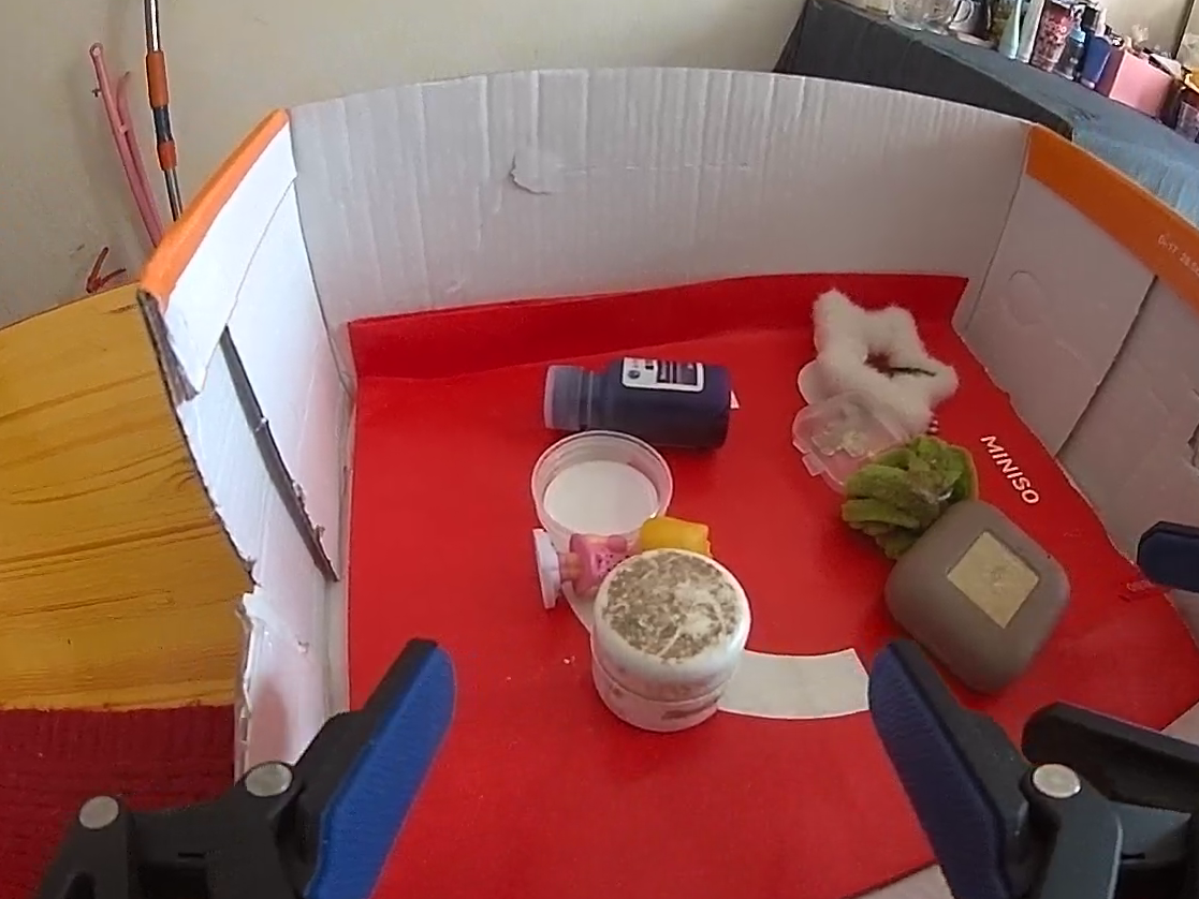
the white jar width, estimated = 0.03 m
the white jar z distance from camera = 0.14 m
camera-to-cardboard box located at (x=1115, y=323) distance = 0.20 m
